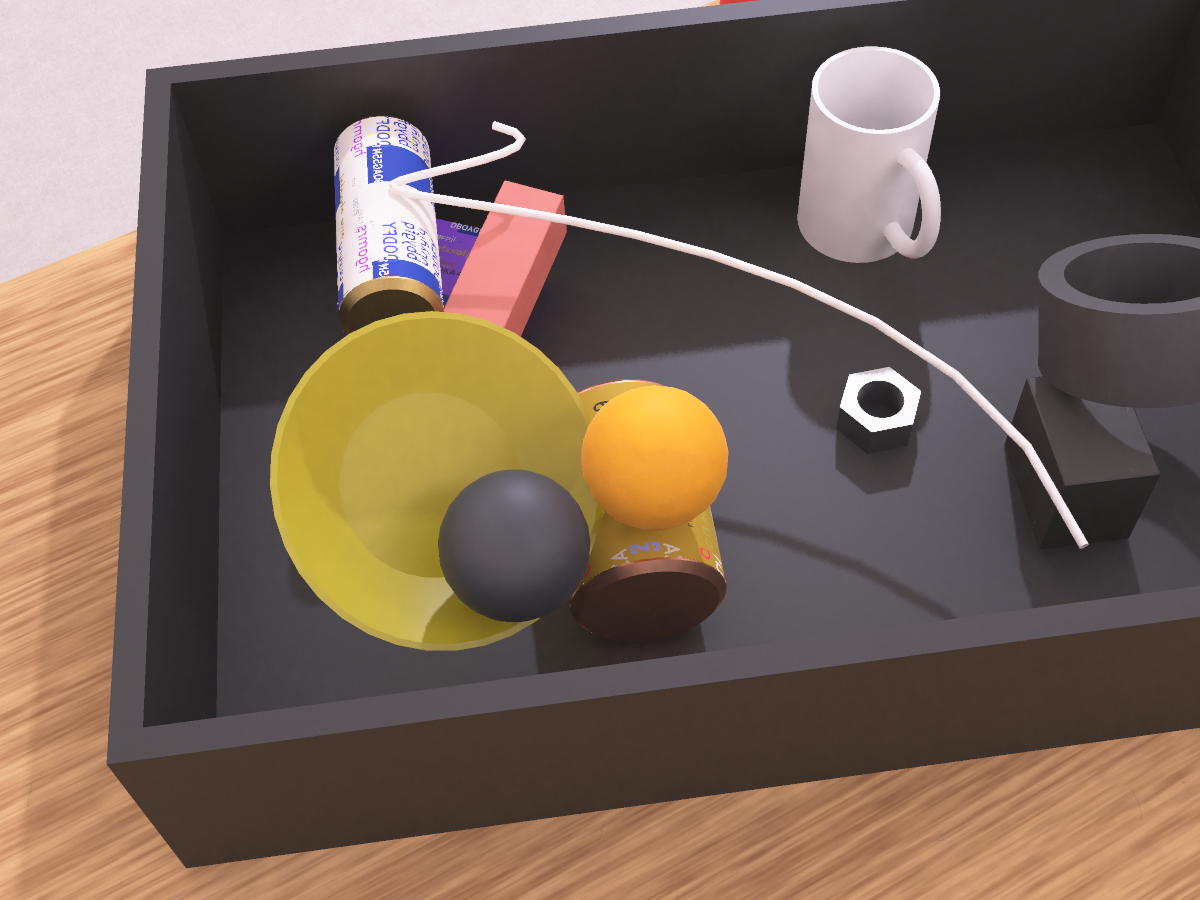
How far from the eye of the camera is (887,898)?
665 millimetres

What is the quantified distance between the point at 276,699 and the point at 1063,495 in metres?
0.39

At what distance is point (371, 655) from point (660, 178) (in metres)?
0.35

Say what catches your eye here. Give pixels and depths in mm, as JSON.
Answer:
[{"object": "block", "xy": [510, 260], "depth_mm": 793}, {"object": "can", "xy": [383, 224], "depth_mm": 767}]

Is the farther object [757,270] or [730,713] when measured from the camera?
[757,270]

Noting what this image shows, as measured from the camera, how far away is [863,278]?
33.98 inches

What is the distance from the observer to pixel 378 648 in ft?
2.42

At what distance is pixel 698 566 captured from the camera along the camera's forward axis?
685 mm

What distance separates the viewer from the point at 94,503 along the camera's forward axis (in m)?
0.80

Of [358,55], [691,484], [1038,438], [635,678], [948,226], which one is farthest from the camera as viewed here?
[948,226]

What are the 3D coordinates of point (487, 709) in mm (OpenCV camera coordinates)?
(-44, 102, 591)

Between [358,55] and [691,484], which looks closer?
[691,484]

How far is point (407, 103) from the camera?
2.738 ft

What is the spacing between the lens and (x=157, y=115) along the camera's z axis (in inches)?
31.03

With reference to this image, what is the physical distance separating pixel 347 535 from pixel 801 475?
0.25 m

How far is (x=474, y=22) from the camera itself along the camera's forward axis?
2.20 m

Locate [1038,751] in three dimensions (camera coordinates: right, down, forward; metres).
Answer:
(0.204, 0.140, 0.701)

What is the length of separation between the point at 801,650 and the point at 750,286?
1.028 ft
